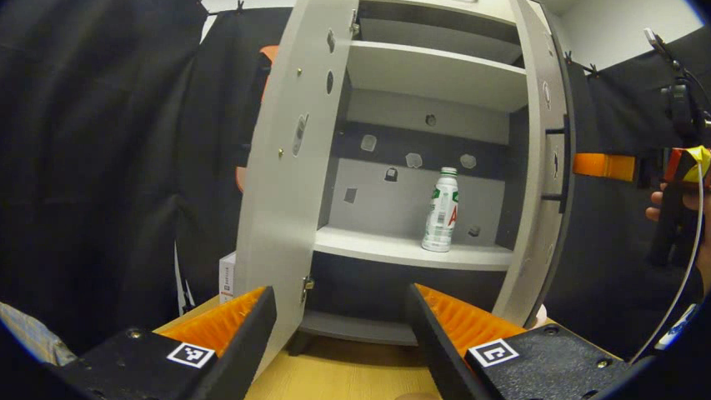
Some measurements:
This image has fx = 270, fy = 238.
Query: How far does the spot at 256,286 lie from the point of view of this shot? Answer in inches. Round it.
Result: 9 inches
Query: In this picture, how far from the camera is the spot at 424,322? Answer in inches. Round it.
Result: 5 inches
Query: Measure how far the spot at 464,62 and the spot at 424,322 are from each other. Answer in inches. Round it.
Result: 20 inches
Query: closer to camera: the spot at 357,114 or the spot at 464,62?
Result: The spot at 464,62
